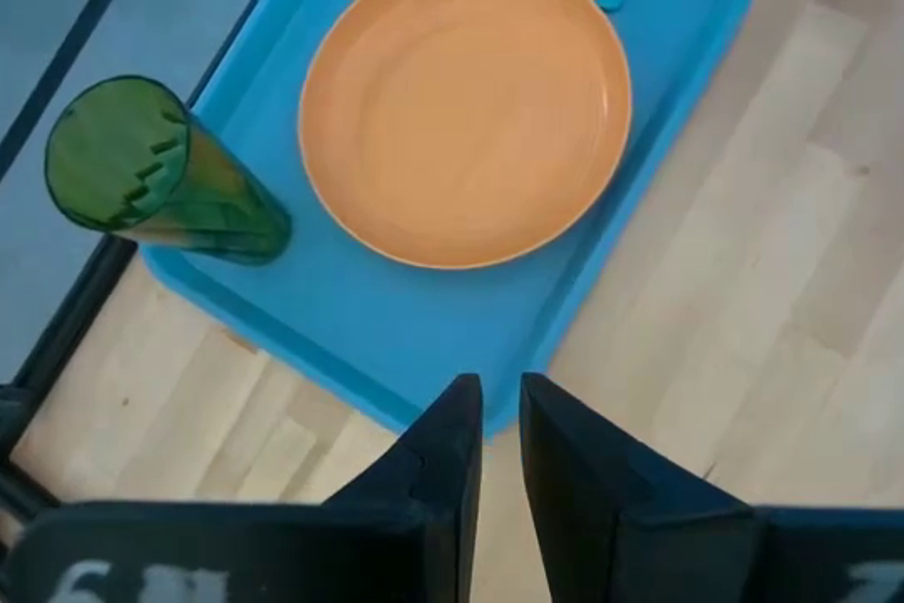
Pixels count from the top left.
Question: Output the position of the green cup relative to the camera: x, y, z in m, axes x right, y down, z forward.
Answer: -0.195, -0.081, 0.353

